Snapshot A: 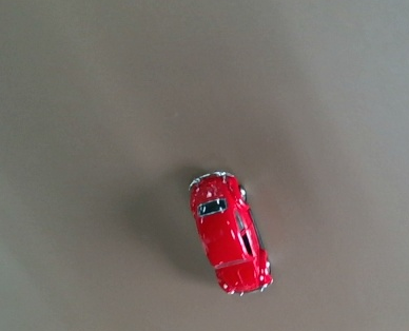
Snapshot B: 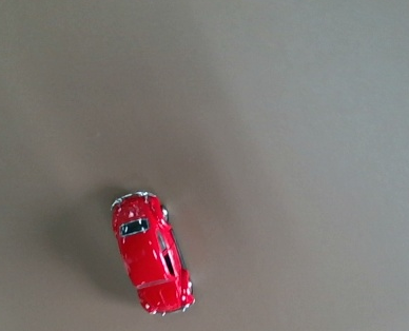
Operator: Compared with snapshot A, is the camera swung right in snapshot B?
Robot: Yes.
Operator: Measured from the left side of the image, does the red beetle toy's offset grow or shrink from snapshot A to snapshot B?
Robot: Shrink.
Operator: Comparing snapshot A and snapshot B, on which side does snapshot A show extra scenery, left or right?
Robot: Left.
